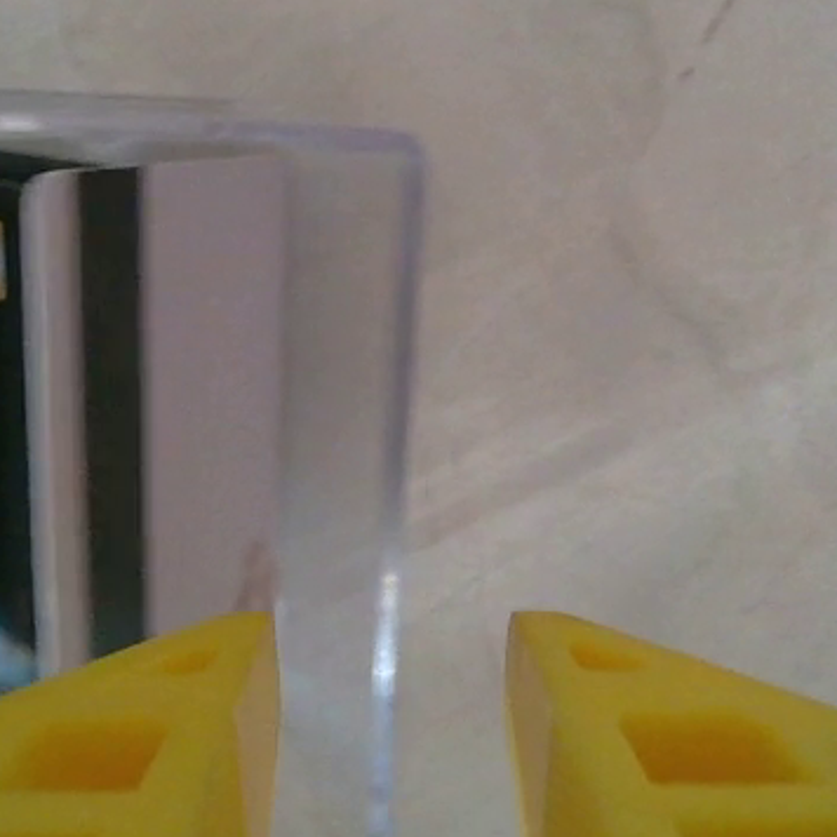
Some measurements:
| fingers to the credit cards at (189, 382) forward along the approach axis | 0.038 m |
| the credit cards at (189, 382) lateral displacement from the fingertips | left by 0.026 m |
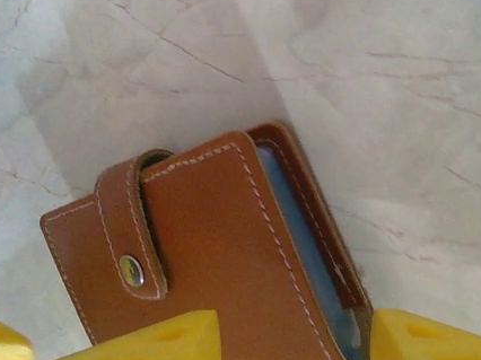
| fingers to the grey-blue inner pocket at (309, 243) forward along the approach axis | 0.027 m |
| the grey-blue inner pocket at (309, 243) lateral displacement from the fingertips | right by 0.004 m |
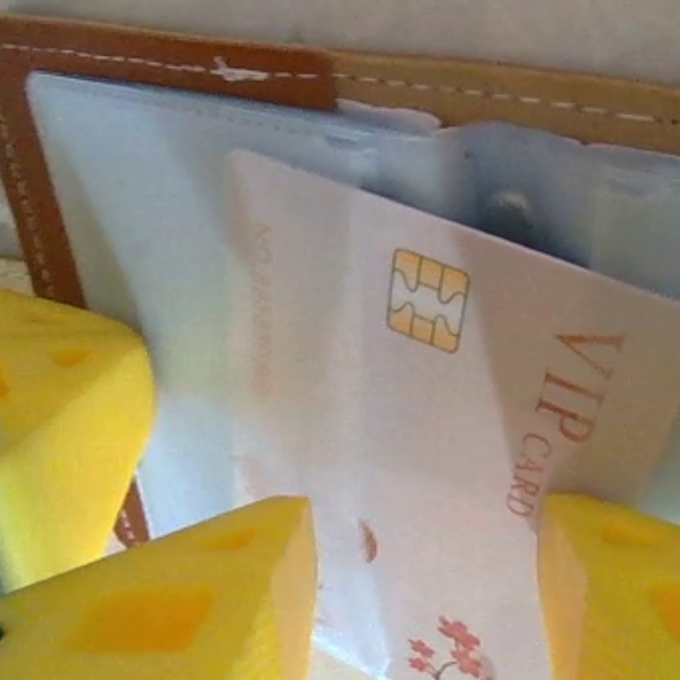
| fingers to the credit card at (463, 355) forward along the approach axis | 0.005 m |
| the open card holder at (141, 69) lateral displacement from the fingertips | left by 0.034 m |
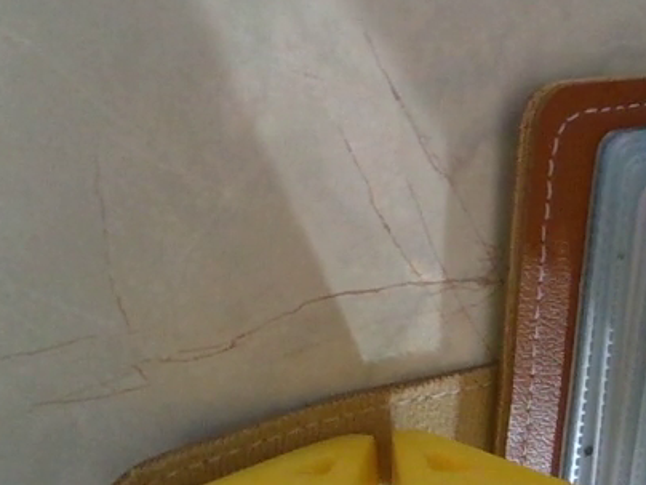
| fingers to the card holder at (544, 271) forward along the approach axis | 0.006 m |
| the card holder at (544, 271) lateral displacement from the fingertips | right by 0.022 m |
